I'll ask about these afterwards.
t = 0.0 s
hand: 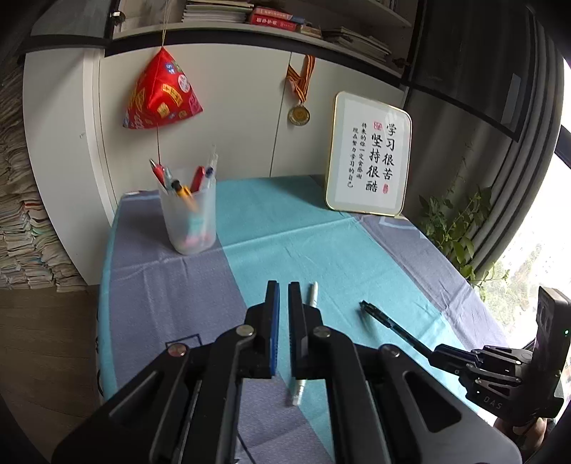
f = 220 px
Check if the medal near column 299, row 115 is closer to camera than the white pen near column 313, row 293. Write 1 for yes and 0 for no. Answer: 0
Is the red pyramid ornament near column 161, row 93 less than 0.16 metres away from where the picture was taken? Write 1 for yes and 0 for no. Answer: 0
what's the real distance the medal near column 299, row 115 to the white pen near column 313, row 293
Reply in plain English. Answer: Approximately 0.541 metres.
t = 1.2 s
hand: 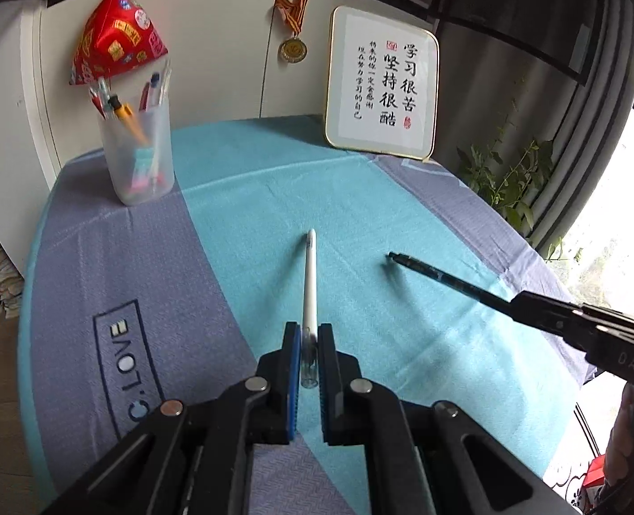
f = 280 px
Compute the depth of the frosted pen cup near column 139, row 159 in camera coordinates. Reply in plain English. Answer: I'd say 0.200 metres.
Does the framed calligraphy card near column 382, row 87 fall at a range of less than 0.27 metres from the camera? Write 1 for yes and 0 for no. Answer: 0
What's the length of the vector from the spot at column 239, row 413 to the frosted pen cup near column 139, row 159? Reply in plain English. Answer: Estimated: 0.236 metres.
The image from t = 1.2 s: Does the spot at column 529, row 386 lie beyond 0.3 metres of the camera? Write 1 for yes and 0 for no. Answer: 0
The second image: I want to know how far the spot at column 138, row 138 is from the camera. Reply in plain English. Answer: Its depth is about 0.185 metres.
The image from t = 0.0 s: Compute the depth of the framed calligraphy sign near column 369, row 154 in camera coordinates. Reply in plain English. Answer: Depth: 0.396 metres.
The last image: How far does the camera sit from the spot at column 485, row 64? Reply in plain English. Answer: 0.563 metres.
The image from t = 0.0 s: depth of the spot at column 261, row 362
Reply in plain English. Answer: It's about 0.064 metres away.
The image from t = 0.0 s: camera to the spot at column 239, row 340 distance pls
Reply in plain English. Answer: Roughly 0.071 metres from the viewpoint.
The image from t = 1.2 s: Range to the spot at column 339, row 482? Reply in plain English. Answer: Looks like 0.112 metres.
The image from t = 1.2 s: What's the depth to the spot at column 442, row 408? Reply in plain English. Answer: Around 0.066 metres.
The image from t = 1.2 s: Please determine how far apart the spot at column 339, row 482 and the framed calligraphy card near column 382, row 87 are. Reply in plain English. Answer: Looks like 0.456 metres.
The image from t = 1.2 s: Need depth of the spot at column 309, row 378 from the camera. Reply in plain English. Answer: 0.114 metres from the camera.
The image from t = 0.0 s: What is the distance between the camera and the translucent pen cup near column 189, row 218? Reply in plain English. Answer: 0.244 metres from the camera.
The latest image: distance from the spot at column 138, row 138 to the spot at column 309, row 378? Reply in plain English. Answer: About 0.232 metres apart.
